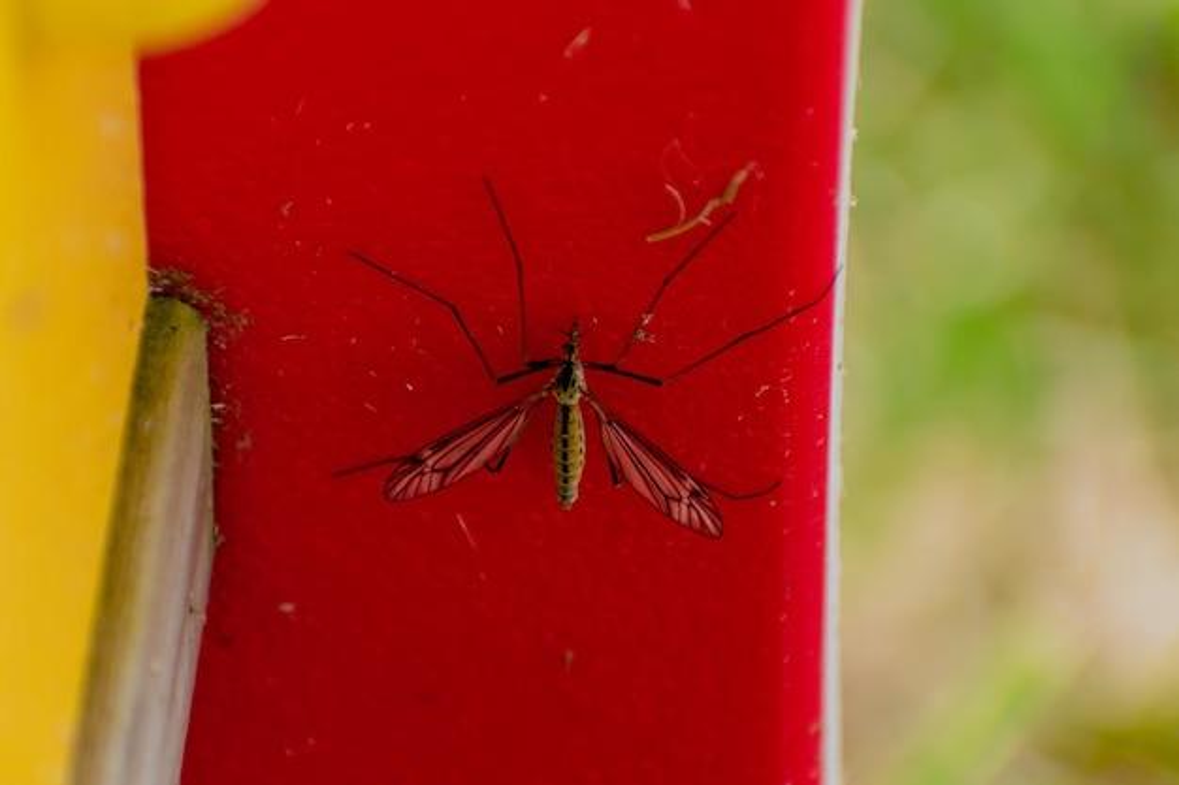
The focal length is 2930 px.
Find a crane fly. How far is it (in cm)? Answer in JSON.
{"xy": [569, 401], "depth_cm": 21.4}
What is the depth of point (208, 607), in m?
0.212
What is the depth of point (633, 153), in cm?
19.5
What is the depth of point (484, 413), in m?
0.209
